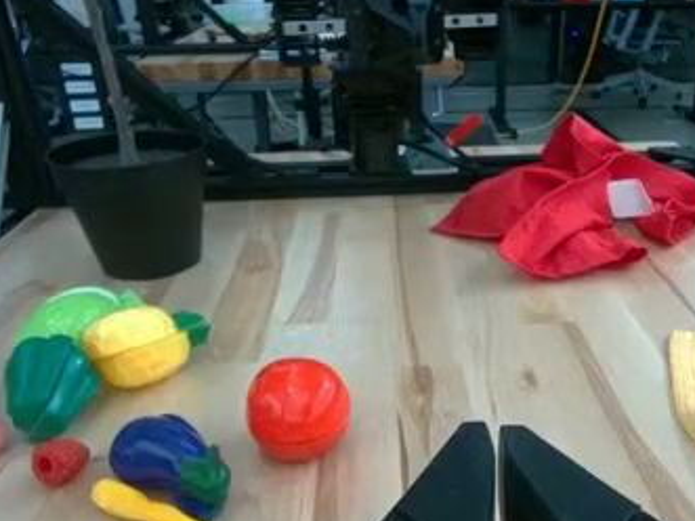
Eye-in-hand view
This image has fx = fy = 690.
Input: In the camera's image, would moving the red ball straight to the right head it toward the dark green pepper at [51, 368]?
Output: No.
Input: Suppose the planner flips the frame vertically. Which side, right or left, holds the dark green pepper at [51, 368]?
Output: Left.
